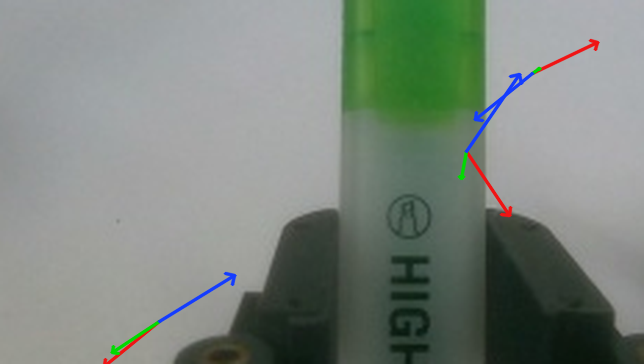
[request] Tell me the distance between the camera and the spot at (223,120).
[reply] The camera is 30.0 cm from the spot at (223,120).
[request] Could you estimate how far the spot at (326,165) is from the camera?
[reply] Looks like 27.0 cm.
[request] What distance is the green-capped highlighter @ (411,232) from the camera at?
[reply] Roughly 8.1 cm from the viewpoint.
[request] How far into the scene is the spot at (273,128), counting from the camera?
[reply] About 29.1 cm from the camera.
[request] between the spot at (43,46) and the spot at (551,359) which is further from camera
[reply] The spot at (43,46), I'd say.
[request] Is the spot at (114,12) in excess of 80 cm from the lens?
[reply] no
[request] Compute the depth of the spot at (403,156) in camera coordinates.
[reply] About 8.2 cm from the camera.
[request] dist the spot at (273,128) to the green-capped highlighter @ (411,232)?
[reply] ~21.5 cm
